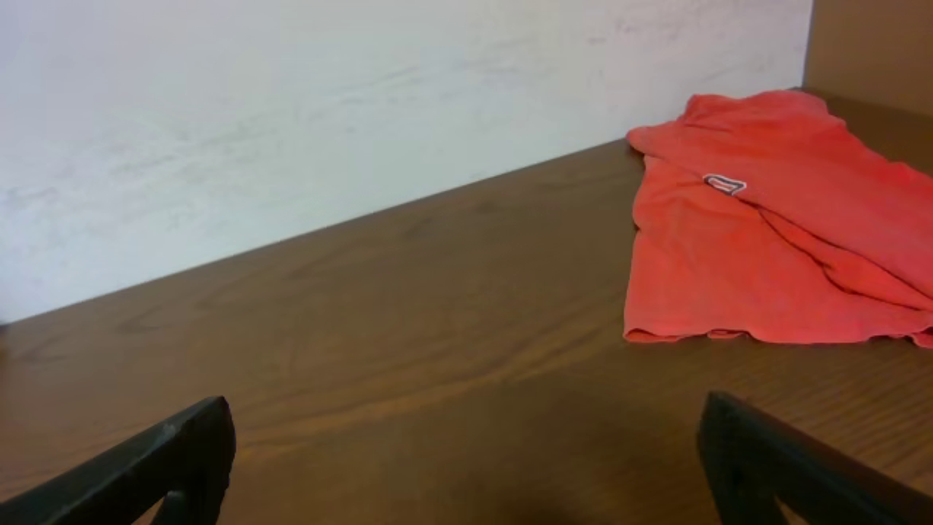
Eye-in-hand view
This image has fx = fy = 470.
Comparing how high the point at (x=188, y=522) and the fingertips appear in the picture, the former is lower.
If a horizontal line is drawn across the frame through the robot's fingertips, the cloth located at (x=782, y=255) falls above it.
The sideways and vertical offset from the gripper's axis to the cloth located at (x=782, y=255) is 0.243 meters to the right and 0.075 meters down.
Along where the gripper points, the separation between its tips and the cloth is 0.259 meters.
